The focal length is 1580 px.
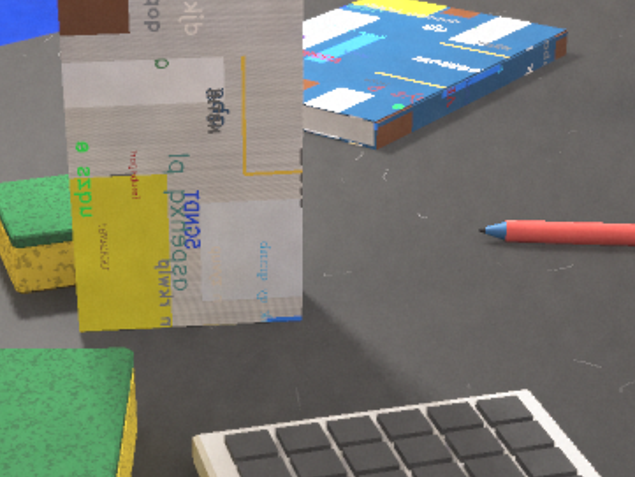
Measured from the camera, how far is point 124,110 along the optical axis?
0.63 metres

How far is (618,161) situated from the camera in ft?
2.80

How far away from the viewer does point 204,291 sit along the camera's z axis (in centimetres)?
66.5

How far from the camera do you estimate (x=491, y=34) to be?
3.301 ft

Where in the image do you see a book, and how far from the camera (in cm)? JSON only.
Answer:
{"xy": [410, 66], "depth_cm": 94.7}

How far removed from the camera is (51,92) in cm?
95.3

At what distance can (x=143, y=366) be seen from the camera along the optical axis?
0.64m

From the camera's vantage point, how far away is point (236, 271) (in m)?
0.66
